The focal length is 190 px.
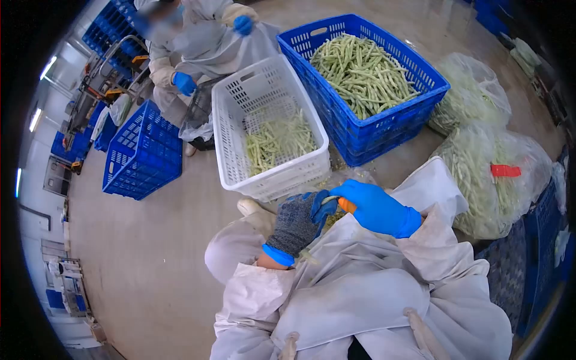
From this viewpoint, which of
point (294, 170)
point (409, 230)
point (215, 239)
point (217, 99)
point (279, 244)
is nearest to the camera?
point (409, 230)

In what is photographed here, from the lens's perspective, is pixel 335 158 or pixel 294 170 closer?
pixel 294 170

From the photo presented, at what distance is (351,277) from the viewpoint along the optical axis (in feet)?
0.94

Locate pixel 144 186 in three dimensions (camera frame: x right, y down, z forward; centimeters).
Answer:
(-111.4, -2.6, 97.4)

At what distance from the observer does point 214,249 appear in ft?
1.47

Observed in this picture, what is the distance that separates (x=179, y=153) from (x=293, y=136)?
896 millimetres

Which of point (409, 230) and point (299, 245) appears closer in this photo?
point (409, 230)

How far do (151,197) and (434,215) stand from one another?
1.60 meters

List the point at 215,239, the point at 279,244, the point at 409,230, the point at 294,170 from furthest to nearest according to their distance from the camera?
the point at 294,170 → the point at 215,239 → the point at 279,244 → the point at 409,230

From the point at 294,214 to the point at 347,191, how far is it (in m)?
0.09

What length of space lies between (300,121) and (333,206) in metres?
0.67

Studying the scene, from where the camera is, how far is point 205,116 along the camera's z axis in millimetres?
1060

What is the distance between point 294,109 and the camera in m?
1.01

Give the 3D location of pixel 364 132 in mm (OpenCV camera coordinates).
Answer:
(204, -183, 541)

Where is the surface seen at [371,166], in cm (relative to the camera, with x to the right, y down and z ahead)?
(34.8, -11.5, 85.5)

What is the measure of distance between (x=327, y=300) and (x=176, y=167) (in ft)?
4.19

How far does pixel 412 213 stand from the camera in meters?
0.25

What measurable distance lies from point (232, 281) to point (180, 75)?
920 mm

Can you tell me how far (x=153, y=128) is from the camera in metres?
0.92

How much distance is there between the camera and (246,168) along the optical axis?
35.73 inches

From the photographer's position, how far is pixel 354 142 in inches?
23.98

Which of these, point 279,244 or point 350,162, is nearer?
point 279,244

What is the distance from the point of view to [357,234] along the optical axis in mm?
514
